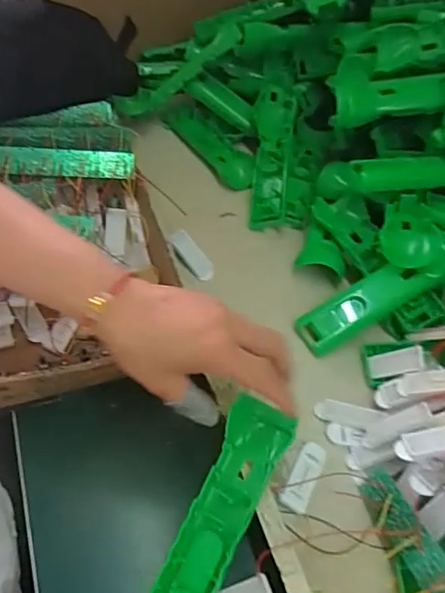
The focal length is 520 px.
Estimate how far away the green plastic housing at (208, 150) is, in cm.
64.8
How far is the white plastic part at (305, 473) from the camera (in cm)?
41.5
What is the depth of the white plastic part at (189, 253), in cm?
53.6
